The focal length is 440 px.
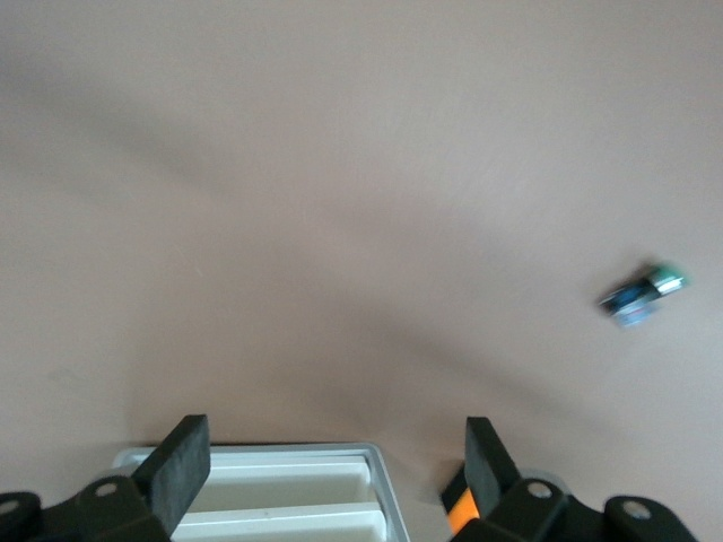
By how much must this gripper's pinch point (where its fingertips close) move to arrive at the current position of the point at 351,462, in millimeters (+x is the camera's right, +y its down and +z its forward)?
(-5, 156, 345)

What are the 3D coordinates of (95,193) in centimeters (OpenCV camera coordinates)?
(-22.1, -6.7, 35.5)

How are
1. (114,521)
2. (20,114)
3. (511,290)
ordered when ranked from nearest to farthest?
1. (114,521)
2. (20,114)
3. (511,290)

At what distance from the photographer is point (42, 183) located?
345 mm

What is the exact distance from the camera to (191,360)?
437 mm

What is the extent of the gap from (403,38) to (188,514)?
0.466 meters

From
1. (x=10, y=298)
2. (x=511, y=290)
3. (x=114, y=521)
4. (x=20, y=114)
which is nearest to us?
(x=114, y=521)

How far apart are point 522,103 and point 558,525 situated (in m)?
0.375

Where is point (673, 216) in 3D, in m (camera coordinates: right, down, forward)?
(0.336, -0.065, 0.472)

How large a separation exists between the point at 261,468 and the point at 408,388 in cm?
18.6

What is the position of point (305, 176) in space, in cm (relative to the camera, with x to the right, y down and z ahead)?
(-5.2, -8.6, 38.2)

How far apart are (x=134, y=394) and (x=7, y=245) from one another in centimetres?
17.9

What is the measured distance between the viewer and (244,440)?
495mm

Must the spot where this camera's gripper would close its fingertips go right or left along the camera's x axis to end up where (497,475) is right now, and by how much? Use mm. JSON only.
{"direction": "right", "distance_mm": 45}

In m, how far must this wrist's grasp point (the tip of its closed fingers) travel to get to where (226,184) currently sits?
0.273

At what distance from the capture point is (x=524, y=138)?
404 mm

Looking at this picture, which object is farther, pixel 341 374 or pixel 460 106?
pixel 341 374

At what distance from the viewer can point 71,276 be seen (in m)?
0.380

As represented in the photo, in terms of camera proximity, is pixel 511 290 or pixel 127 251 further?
pixel 511 290

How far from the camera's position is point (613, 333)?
528mm

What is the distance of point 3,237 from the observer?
35.7 cm

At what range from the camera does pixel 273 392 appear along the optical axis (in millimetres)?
473

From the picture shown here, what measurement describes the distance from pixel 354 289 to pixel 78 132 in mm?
265

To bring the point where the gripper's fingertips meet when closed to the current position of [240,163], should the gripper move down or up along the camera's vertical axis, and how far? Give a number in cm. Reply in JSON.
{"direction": "up", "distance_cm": 15.7}

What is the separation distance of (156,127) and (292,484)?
397 mm

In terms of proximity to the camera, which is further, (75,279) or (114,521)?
(75,279)

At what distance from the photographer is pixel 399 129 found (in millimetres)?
380
